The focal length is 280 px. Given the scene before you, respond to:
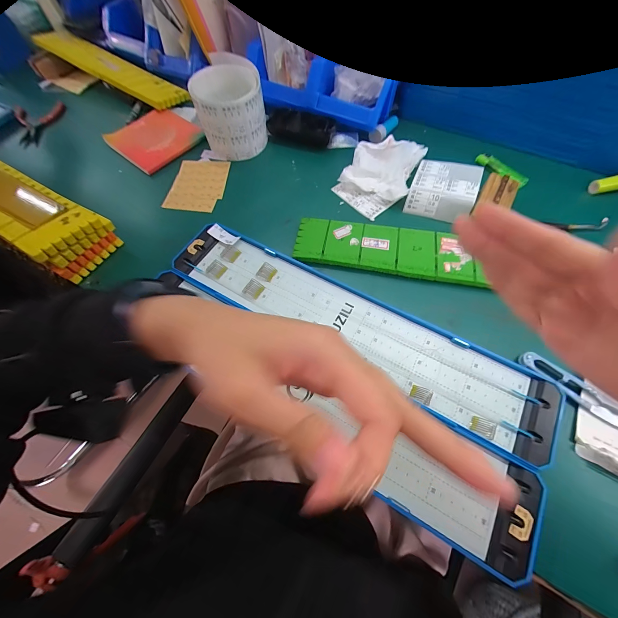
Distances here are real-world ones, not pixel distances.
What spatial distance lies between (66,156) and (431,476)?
2.812 feet

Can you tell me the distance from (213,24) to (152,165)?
28.9cm

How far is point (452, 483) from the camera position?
25.3 cm

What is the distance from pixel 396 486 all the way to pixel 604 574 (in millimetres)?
171

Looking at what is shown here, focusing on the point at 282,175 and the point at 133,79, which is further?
the point at 133,79

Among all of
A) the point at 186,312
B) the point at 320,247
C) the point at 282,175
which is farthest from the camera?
the point at 282,175

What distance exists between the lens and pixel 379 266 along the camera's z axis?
35.2cm

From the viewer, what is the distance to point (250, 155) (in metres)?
0.460

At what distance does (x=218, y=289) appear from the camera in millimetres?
347

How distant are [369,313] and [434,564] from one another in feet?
1.141

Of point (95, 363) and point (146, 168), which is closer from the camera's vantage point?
point (95, 363)

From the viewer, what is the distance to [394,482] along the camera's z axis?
0.251 metres

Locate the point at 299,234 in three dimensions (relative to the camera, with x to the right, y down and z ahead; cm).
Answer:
(-1.2, -9.9, 37.5)

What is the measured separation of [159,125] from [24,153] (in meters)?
0.250

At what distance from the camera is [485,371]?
0.295 m

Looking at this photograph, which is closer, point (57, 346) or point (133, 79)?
point (57, 346)

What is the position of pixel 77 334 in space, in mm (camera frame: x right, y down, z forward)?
(-164, 18, 201)

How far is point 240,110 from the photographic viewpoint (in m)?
0.402

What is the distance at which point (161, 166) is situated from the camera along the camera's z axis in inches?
18.24

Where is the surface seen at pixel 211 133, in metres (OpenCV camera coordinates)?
(-0.152, -0.272, 0.439)

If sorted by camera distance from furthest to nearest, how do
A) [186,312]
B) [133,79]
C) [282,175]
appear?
[133,79] > [282,175] > [186,312]

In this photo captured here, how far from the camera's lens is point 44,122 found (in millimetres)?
524

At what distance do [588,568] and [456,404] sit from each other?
0.504 ft
